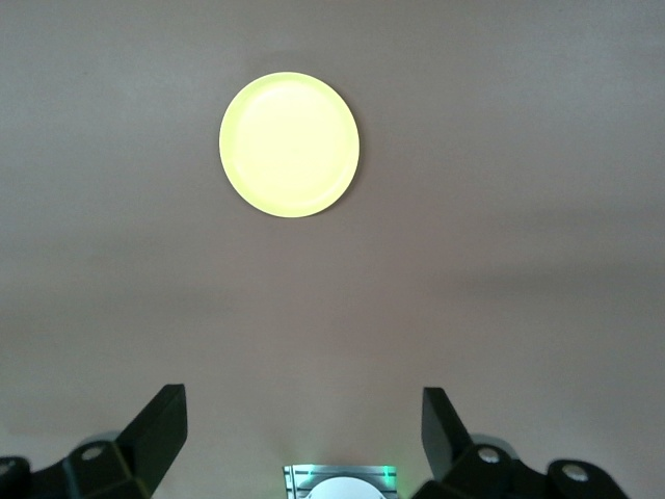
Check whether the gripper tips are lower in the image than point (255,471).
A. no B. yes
A
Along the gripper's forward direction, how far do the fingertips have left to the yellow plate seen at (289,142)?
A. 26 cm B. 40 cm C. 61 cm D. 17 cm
B
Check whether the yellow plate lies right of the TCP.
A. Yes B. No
B
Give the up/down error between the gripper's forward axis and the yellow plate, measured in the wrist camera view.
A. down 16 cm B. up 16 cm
B
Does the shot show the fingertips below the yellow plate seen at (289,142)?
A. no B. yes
B
